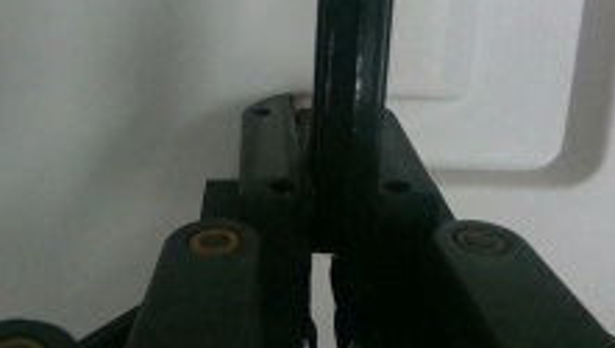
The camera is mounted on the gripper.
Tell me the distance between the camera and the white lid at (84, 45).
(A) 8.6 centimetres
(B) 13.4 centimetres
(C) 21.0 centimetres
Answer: B
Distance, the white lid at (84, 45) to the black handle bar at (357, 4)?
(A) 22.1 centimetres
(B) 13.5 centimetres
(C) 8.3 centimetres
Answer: C
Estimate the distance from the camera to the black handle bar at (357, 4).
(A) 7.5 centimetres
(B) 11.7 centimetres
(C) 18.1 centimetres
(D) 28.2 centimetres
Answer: A
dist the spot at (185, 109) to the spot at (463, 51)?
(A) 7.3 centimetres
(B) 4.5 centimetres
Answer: A
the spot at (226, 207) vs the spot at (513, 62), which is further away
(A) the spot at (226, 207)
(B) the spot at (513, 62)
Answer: B
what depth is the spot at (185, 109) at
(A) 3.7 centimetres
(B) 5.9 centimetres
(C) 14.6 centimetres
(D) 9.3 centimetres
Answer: C
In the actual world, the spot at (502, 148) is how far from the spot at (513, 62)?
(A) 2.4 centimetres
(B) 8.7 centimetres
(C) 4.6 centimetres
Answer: A
